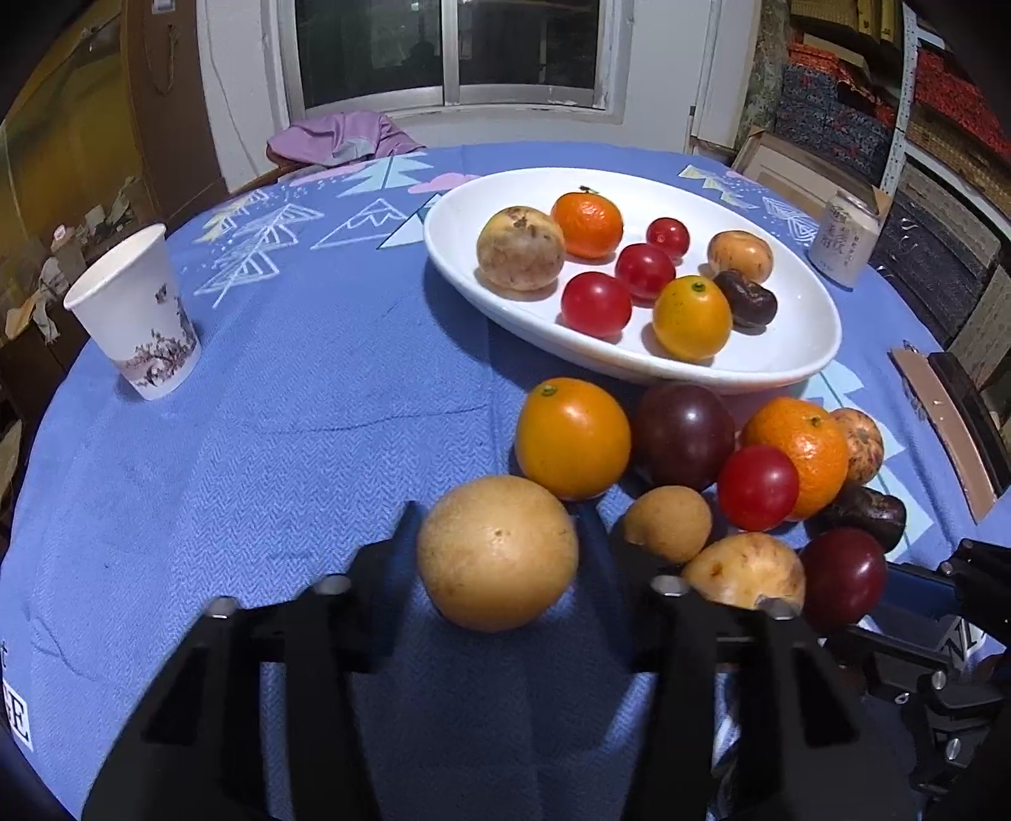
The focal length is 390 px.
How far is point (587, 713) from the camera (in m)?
0.09
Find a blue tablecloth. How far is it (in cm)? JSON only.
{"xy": [284, 442], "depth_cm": 14.6}
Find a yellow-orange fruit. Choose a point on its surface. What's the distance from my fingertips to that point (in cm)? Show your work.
Where the fingertips would meet: pixel (499, 517), depth: about 13.1 cm
Yellow-orange fruit: pixel (572, 437), depth: about 10.9 cm
Forward = object depth - fingertip depth = 10.9 - 13.1 = -2.2 cm
Right of the fingertips: about 2.1 cm
Down from the fingertips: about -2.9 cm
Total distance = sqrt(forward^2 + right^2 + down^2) = sqrt((-2.2)^2 + 2.1^2 + (-2.9)^2) = 4.2 cm
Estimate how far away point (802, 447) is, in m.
0.10
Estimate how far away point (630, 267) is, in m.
0.18
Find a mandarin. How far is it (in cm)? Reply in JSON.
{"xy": [799, 452], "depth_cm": 10.2}
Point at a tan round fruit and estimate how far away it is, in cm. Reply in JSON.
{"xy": [497, 552], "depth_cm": 9.0}
